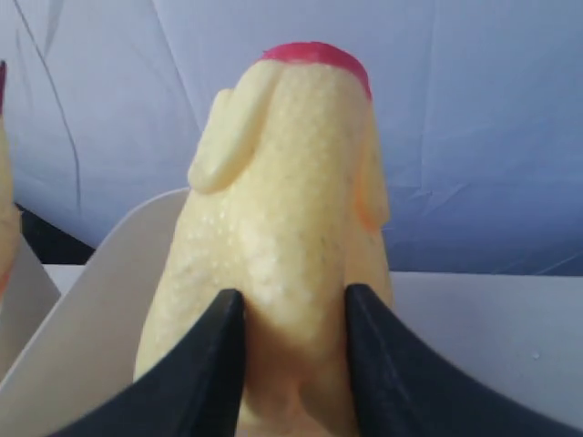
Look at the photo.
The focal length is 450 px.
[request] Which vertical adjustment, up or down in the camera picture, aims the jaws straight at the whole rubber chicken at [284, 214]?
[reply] up
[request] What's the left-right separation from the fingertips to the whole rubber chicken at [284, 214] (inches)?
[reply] 0.1 in left
